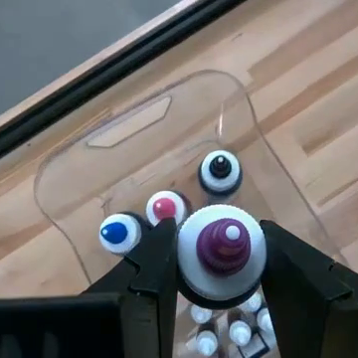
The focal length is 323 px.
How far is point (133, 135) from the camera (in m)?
0.34
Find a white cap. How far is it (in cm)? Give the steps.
Position in the image: (195, 261)
Edges: (216, 205), (227, 299)
Span in pixels = √((227 − 216)² + (299 − 205)²) = 95 px
Actual span ≈ 2.7 cm
Depth = focal length × actual span / span in pixels = 323 × 2.7 / 95 = 9.2 cm
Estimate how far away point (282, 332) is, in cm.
8.1
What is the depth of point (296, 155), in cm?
32.7
